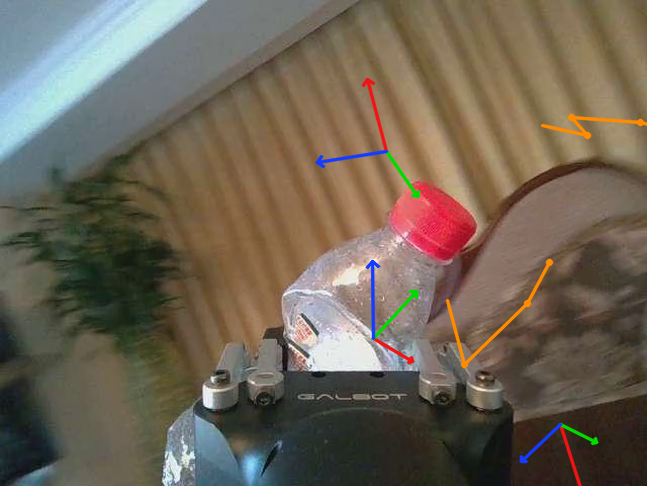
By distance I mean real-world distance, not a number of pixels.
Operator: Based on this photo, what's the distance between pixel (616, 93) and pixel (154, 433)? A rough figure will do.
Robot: approximately 2.8 meters
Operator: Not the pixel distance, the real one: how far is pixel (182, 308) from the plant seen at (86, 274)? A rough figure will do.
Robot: approximately 0.9 meters
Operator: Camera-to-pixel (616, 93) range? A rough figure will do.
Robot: approximately 1.9 meters
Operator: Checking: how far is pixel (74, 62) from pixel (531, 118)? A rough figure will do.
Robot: approximately 2.3 meters
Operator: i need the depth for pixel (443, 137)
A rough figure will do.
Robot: approximately 2.1 meters
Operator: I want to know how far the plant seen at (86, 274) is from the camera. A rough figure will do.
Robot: approximately 2.0 meters
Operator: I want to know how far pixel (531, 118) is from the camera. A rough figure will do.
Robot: approximately 2.0 meters
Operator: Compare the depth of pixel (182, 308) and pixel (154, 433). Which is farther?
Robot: pixel (182, 308)
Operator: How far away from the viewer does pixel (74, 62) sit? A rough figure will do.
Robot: approximately 1.8 meters
